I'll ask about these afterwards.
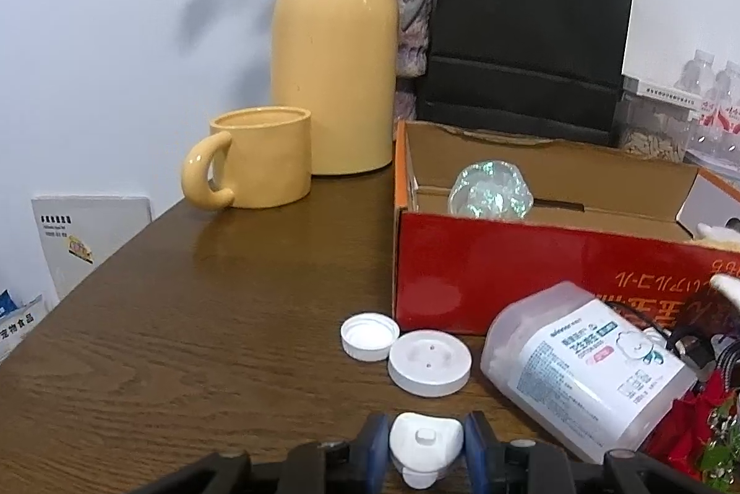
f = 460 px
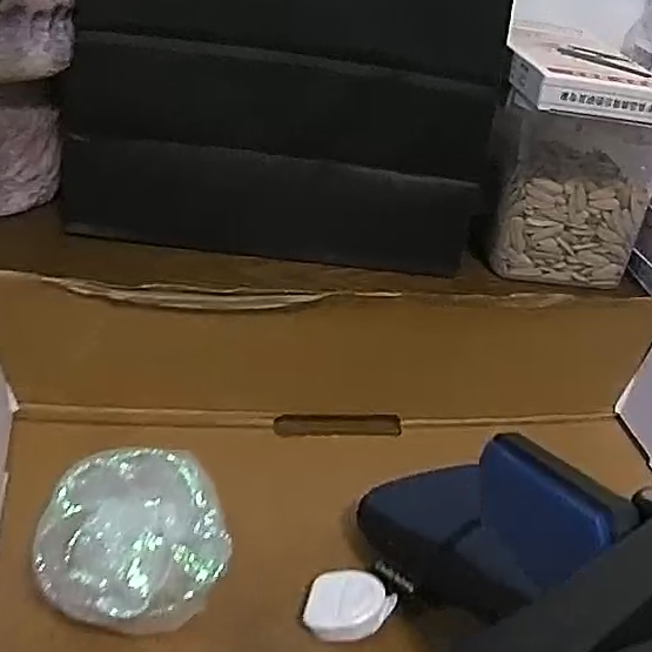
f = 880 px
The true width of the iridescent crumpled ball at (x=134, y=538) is 0.061 m.
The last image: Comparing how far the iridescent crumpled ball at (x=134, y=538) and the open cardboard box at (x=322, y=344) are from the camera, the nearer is the iridescent crumpled ball.
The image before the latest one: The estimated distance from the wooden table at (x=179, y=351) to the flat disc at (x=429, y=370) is 0.135 m.
